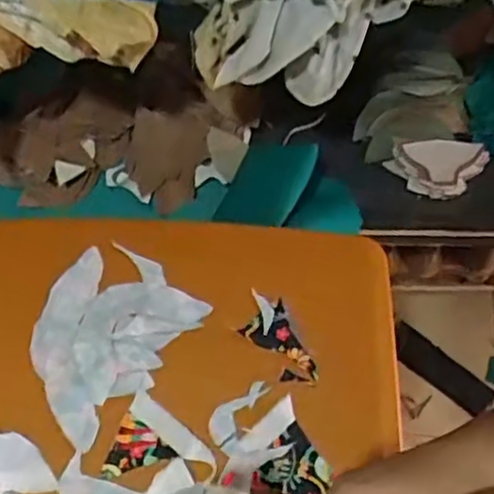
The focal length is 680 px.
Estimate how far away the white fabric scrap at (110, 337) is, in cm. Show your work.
Opposite edges: (160, 266), (47, 402)
True size ≈ 16.0 cm
Size in the image = √((160 - 47)² + (402 - 266)²) = 177 px
Distance = focal length × true size / size in the image = 680 × 16.0 / 177 = 61.5 cm
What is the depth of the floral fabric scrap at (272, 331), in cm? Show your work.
Opposite edges: (254, 290), (308, 383)
True size ≈ 9.6 cm
Size in the image = √((308 - 254)² + (383 - 290)²) = 108 px
Distance = focal length × true size / size in the image = 680 × 9.6 / 108 = 60.4 cm
